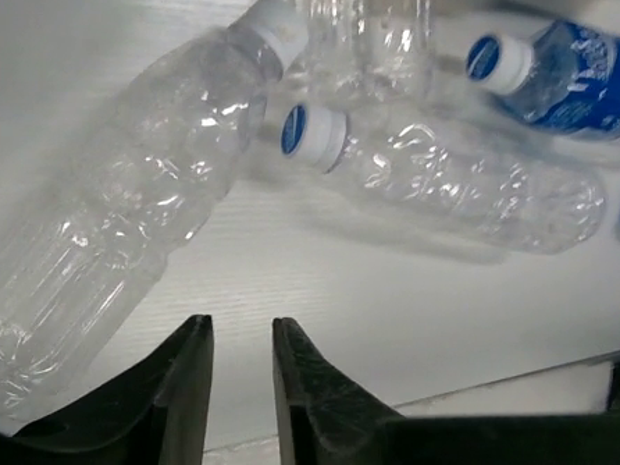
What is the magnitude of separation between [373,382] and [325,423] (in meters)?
0.30

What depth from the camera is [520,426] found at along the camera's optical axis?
1.36 inches

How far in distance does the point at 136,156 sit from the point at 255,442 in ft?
0.61

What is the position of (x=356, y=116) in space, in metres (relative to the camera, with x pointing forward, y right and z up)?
(0.272, 0.022, 0.056)

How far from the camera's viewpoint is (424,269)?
1.195 ft

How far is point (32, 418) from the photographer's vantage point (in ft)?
0.84

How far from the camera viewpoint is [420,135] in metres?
0.28

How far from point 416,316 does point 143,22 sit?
243 mm

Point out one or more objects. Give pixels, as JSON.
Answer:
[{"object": "clear bottle", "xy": [111, 224]}]

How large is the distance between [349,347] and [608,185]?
0.817 ft

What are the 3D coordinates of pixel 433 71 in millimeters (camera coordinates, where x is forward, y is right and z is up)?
(340, 73, 96)

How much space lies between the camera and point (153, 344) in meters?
0.28

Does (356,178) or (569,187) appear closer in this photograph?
(356,178)

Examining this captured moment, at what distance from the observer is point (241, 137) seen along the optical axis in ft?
0.81

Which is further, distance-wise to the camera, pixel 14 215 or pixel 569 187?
pixel 569 187

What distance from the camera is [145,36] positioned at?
0.830 feet

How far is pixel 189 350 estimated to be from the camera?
11.9cm

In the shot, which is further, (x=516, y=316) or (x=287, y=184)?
(x=516, y=316)
